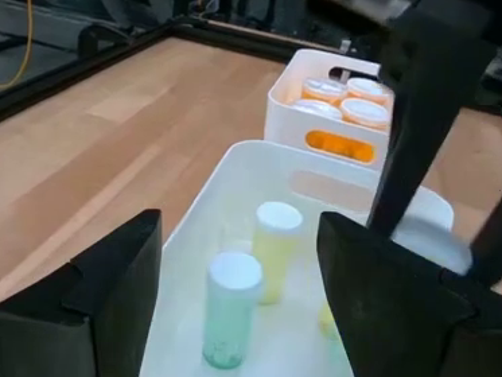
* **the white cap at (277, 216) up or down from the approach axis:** down
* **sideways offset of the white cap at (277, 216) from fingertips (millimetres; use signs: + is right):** 33
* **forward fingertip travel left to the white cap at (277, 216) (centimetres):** 13.1
